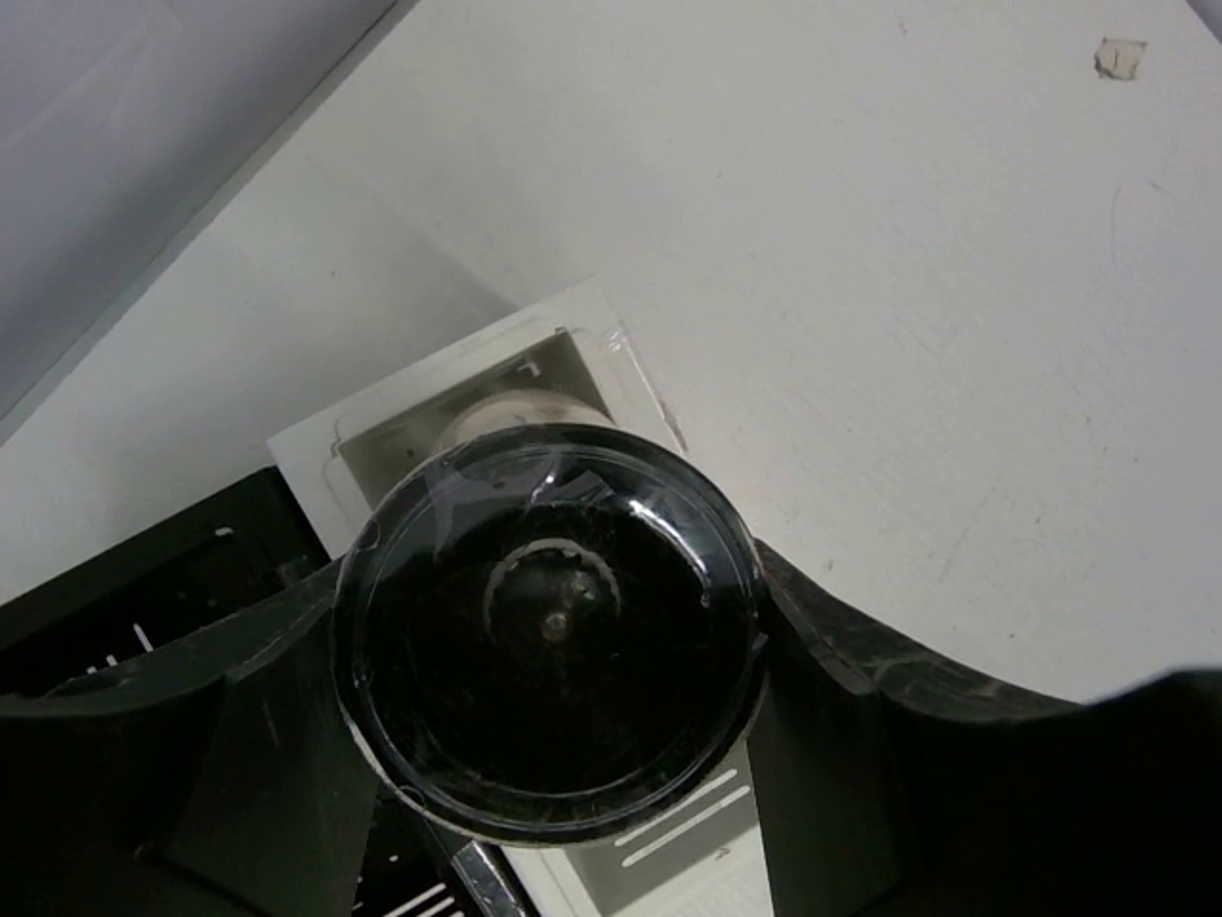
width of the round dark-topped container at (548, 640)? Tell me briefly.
The width of the round dark-topped container at (548, 640) is 0.062 m.
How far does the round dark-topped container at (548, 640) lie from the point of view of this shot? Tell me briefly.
The distance between the lens and the round dark-topped container at (548, 640) is 0.109 m.
